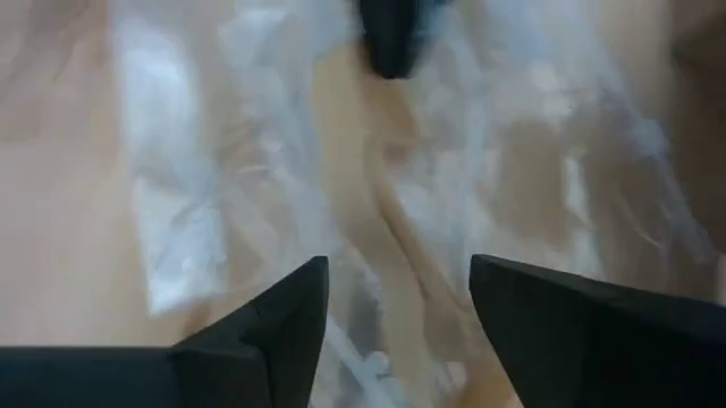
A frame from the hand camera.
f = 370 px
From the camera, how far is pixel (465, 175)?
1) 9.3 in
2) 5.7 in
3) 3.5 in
2)

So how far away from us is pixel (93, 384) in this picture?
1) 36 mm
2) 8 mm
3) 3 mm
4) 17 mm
1)

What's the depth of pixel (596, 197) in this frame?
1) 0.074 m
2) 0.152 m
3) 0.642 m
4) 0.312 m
2)

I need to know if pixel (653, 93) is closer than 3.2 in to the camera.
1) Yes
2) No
2)

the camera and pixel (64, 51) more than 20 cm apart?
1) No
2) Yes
1)

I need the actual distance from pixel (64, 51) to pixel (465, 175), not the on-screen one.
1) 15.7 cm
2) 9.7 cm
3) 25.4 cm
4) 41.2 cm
1)

